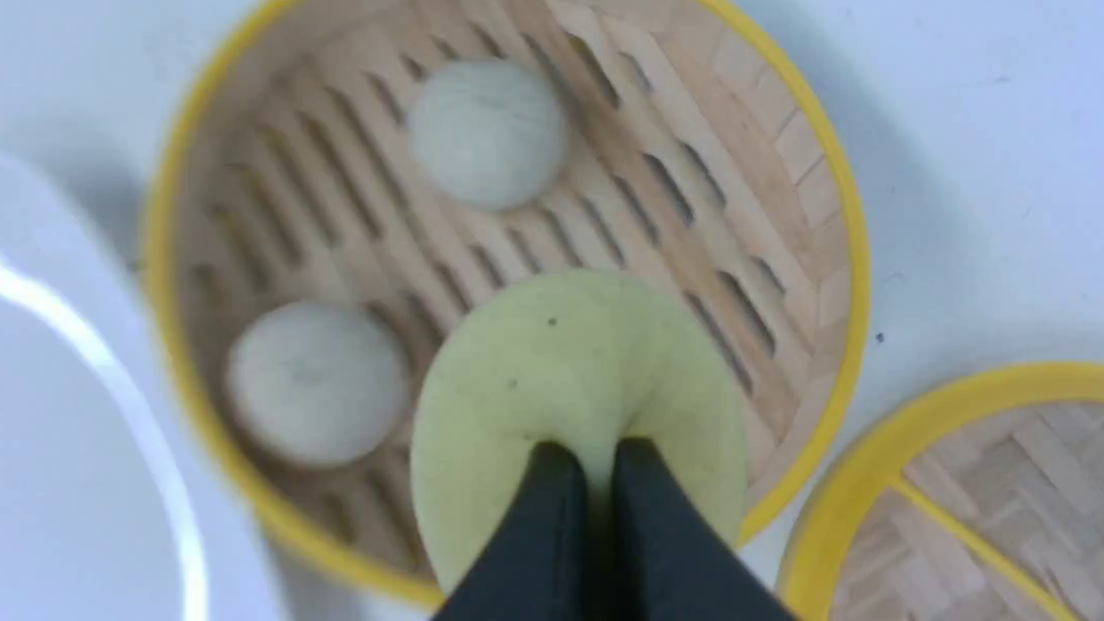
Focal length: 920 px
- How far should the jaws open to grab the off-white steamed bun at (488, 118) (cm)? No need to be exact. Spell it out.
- Five centimetres
